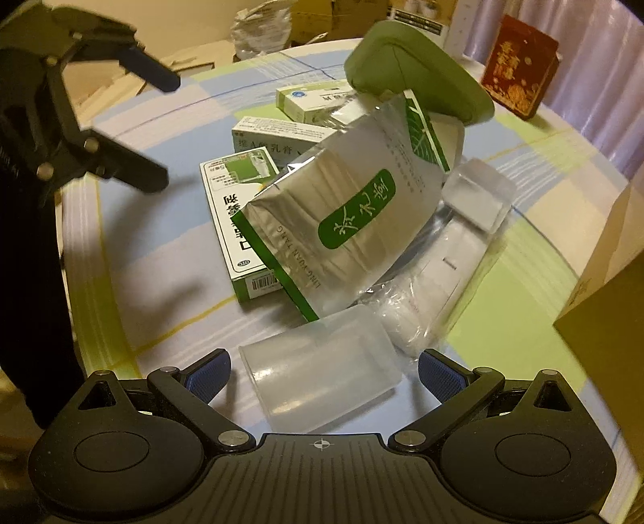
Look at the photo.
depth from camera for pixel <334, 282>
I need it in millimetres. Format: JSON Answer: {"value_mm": 161}
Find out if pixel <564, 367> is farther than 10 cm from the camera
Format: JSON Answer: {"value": true}
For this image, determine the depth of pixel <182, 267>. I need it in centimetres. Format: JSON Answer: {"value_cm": 19.1}
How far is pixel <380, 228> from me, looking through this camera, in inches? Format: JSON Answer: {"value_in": 6.7}
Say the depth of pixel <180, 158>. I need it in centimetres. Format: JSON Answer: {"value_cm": 25.2}
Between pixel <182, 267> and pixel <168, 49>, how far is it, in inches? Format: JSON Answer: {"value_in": 66.6}
